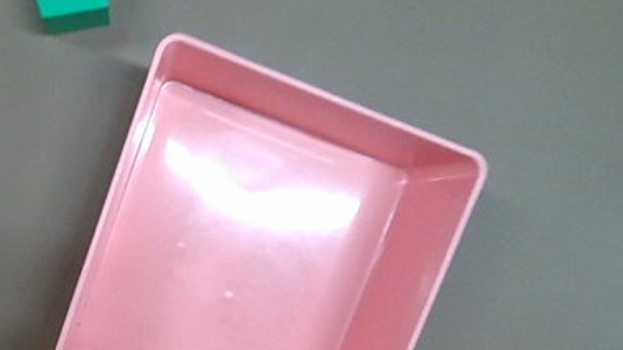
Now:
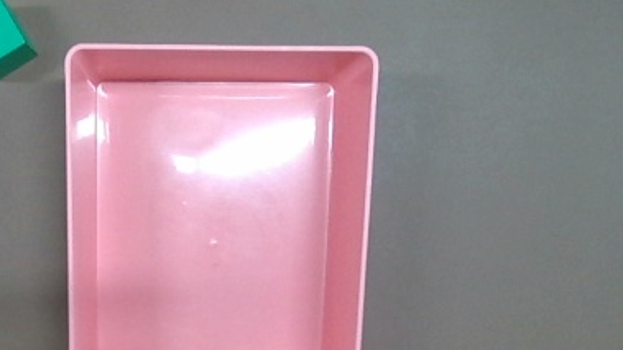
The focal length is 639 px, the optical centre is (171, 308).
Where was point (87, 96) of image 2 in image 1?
[155, 91]
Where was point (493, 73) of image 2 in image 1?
[559, 218]
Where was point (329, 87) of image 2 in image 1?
[403, 175]
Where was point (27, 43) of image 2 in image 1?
[108, 8]
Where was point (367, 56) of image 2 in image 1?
[475, 165]
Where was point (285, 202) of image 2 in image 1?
[317, 278]
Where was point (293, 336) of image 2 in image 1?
out of view
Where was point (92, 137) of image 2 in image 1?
[141, 138]
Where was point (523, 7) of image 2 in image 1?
[607, 164]
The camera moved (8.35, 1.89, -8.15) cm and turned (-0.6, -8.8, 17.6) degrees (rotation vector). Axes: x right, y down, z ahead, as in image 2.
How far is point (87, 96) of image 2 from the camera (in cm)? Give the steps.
Same point in image 1: (155, 91)
Lens distortion: small
Corrected for the turn = (155, 91) rotated by (0.6, 8.8, -17.6) degrees = (186, 84)
Parallax in x = 186 - 87 = 99 px
Pixels from centre = 186 - 171 = 15 px
Depth = (focal length * move right - pixels from centre * move ahead) / parallax = (639 * 8.35 - 15 * (-8.15)) / 99 = (5335.65 - (-122.25)) / 99 = 5457.9 / 99 = 55.1 cm
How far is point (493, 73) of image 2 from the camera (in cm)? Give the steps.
Same point in image 1: (559, 218)
Lens distortion: small
Corrected for the turn = (559, 218) rotated by (0.6, 8.8, -17.6) degrees = (654, 59)
Parallax in x = 654 - 493 = 161 px
Pixels from centre = 654 - 171 = 483 px
Depth = (focal length * move right - pixels from centre * move ahead) / parallax = (639 * 8.35 - 483 * (-8.15)) / 161 = (5335.65 - (-3936.45)) / 161 = 9272.1 / 161 = 57.6 cm
